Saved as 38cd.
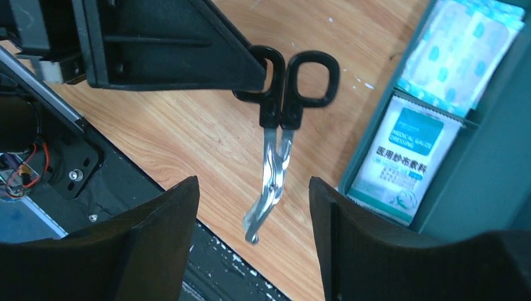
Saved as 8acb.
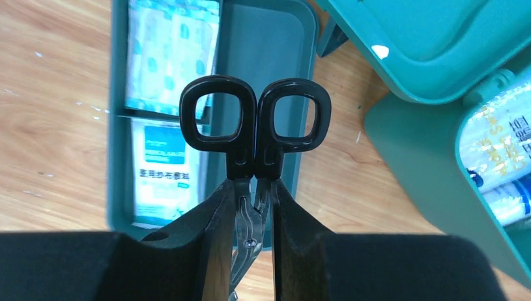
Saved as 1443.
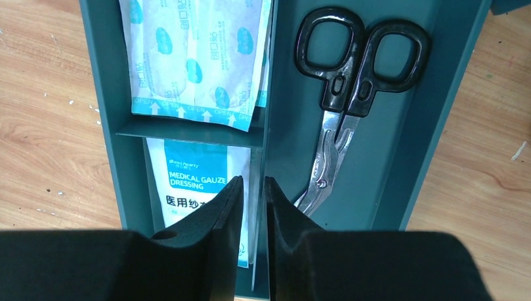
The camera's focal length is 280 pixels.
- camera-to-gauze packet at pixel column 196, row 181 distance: 16cm
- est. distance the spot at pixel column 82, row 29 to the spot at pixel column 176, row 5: 6cm
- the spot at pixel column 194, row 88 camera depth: 14cm
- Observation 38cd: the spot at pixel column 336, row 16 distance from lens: 25cm
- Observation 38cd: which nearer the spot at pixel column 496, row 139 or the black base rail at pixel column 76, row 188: the spot at pixel column 496, row 139
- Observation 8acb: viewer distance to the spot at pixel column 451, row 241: 3cm
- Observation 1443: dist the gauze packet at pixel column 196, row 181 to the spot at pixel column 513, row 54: 17cm
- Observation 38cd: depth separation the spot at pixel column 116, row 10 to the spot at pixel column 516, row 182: 12cm
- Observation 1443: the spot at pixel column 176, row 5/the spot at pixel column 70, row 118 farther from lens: the spot at pixel column 70, row 118
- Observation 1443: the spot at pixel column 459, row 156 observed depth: 16cm
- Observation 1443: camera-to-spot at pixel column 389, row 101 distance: 15cm
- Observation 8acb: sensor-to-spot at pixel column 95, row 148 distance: 25cm
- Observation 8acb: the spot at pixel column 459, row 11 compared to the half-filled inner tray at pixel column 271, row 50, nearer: the spot at pixel column 459, row 11
